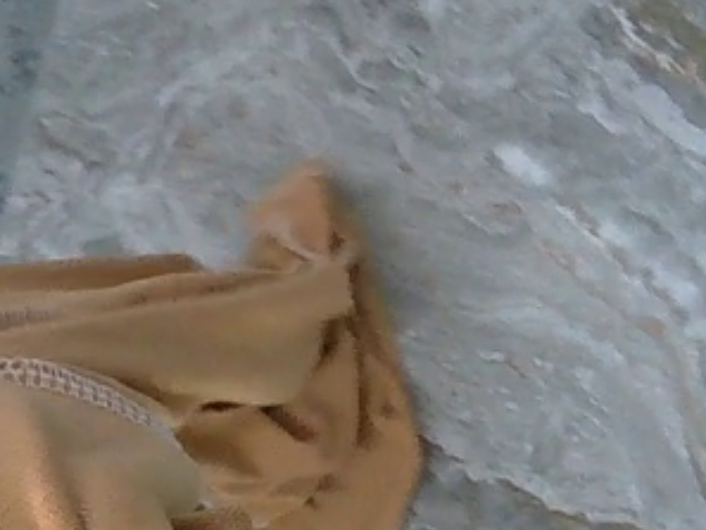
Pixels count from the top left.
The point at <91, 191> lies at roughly 64 cm from the camera.
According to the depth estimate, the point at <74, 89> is 69 cm from the camera.
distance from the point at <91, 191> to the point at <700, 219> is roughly 41 cm
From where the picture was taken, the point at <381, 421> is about 44 cm away.
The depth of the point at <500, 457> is 42 cm.
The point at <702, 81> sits 40 cm from the camera.
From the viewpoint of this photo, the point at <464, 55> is 48 cm away.
